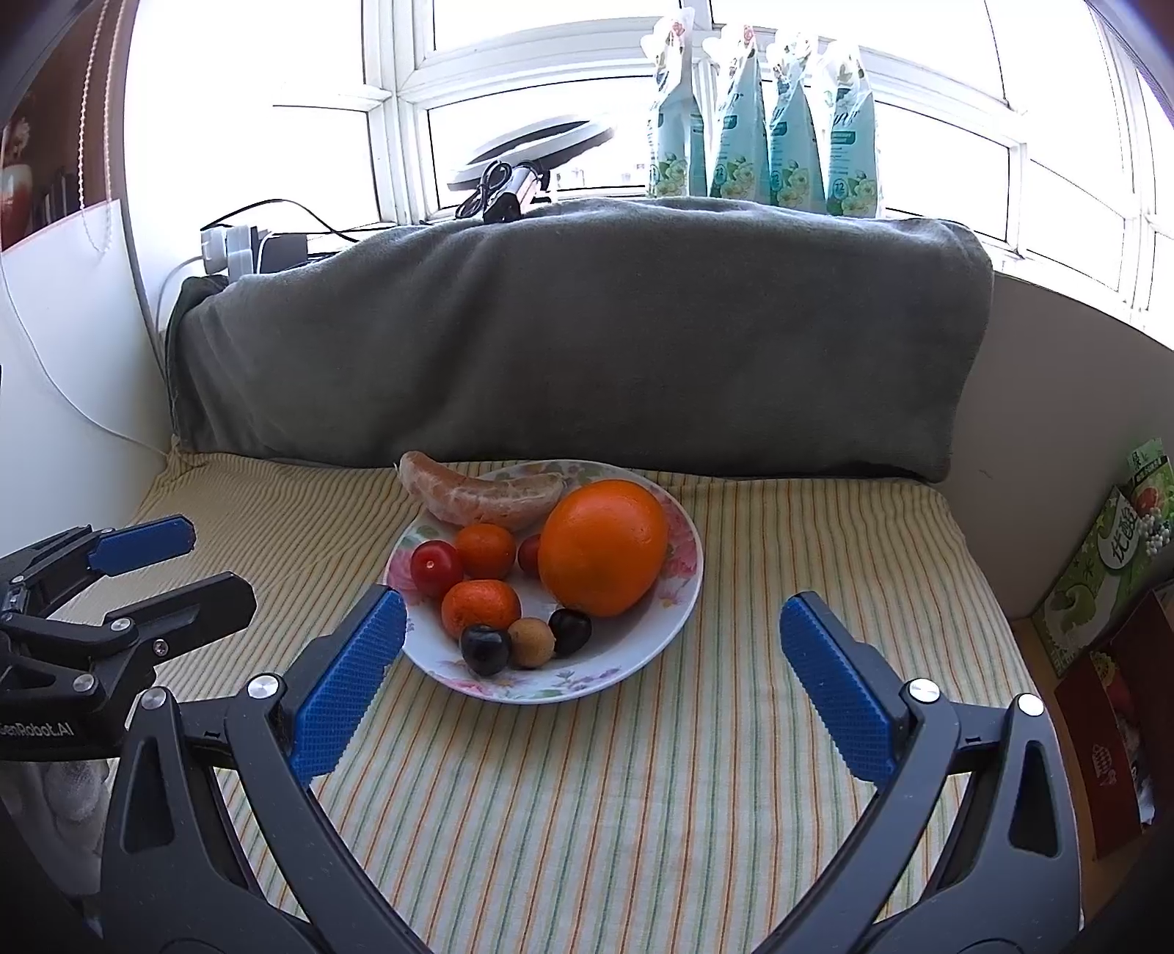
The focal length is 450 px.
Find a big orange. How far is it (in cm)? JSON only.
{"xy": [605, 538], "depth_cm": 21.2}
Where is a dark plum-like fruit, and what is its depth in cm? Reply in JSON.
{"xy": [483, 643], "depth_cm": 18.6}
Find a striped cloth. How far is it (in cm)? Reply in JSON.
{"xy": [670, 809], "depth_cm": 14.8}
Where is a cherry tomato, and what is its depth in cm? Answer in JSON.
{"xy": [434, 564], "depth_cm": 22.6}
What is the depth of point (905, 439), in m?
0.273
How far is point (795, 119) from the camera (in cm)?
31.0
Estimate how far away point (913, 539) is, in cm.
25.0
